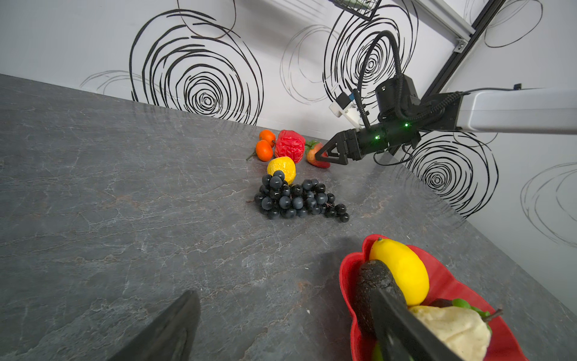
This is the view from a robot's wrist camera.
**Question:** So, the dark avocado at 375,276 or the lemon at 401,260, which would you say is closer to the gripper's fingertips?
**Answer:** dark avocado

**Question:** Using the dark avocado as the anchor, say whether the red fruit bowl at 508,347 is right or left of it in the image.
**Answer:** right

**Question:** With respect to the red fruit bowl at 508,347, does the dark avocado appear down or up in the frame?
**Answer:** up

